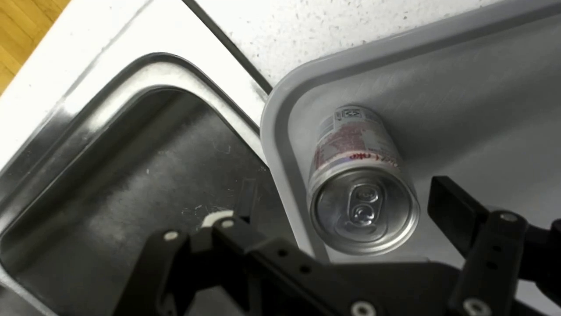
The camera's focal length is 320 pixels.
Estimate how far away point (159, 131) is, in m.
0.40
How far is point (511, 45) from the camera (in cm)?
21.7
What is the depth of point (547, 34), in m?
0.21
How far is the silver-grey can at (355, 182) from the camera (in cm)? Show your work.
Actual size ≈ 5.1 cm
Edge pixels: (308, 202), (402, 164)
Size in the image = √((402 − 308)² + (202 − 164)²) = 101 px
Distance from the camera = focal length × actual size ÷ size in the image = 320 × 5.1 ÷ 101 = 16.2 cm
